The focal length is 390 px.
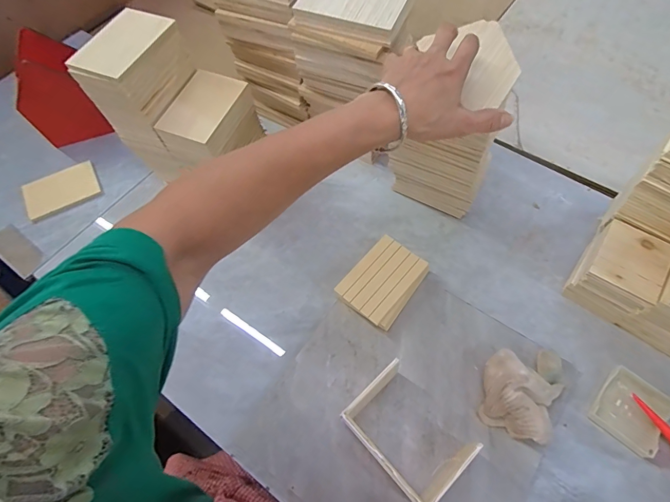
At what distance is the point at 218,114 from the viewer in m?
0.49

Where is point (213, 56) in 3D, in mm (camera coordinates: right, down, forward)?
(-299, -488, 1004)

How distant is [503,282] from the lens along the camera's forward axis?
52.4 centimetres

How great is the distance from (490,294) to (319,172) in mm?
330

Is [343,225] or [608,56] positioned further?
[608,56]

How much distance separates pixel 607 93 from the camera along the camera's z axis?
654 mm

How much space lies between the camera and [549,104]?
2.167ft

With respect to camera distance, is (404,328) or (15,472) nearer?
(15,472)

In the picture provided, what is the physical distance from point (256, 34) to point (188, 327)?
1.309 ft

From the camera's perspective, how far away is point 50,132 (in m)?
0.68

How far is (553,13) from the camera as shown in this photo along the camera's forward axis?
2.522 ft

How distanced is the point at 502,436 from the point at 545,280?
0.704ft

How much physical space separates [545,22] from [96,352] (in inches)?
36.75

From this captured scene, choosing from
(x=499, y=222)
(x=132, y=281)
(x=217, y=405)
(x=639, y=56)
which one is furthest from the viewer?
(x=639, y=56)

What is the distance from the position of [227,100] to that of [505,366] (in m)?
0.46

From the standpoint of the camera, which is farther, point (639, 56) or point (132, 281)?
point (639, 56)

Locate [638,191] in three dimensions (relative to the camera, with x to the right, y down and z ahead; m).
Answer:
(0.334, -0.066, 0.402)

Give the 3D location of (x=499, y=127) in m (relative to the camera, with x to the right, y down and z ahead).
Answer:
(0.156, -0.118, 0.358)

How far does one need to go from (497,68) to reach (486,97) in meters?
0.04

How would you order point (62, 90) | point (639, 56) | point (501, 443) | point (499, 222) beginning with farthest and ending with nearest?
point (639, 56), point (62, 90), point (499, 222), point (501, 443)

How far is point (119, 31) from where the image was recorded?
486mm

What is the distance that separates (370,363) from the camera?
0.49 m

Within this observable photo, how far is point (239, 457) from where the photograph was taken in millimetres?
458
